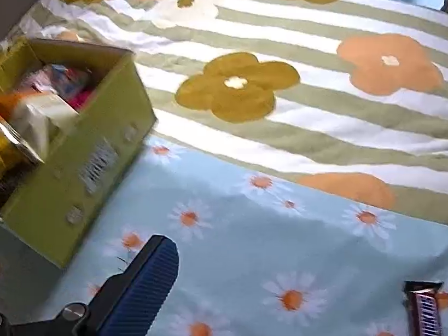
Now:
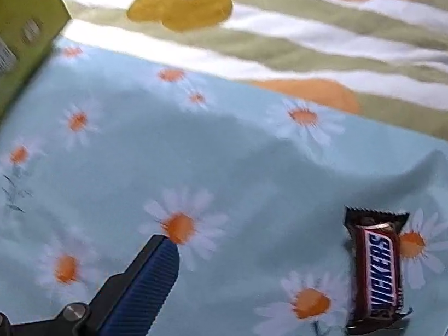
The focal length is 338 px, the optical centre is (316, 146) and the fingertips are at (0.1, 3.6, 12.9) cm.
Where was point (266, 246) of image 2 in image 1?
[354, 307]
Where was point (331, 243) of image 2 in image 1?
[395, 303]
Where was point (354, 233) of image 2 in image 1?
[409, 296]
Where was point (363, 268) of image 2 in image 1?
[417, 317]
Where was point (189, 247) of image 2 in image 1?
[302, 311]
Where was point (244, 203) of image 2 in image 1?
[337, 281]
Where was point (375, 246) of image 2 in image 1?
[424, 303]
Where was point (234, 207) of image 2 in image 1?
[331, 284]
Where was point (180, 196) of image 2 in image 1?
[290, 278]
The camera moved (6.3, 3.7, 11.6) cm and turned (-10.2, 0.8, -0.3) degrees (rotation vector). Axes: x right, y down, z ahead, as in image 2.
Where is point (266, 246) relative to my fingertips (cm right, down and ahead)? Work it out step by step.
In image 1: (354, 307)
Lens distortion: too large to triangulate
Estimated depth ~ 20.2 cm
Right of the camera ~ -3.1 cm
Down from the camera ~ 6.2 cm
Offset = (right, down, depth) - fingertips = (-3.1, 6.2, 20.2) - (0.1, 3.6, 12.9) = (-3.2, 2.6, 7.3) cm
Is that point where the fingertips would close? no
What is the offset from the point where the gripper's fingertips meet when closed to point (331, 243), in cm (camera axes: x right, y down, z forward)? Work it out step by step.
In image 1: (395, 303)
Lens distortion: too large to triangulate
Estimated depth ~ 20.6 cm
Right of the camera ~ 0.9 cm
Down from the camera ~ 6.1 cm
Offset = (right, down, depth) - fingertips = (0.9, 6.1, 20.6) - (0.1, 3.6, 12.9) = (0.8, 2.5, 7.7) cm
Is that point where the fingertips would close? no
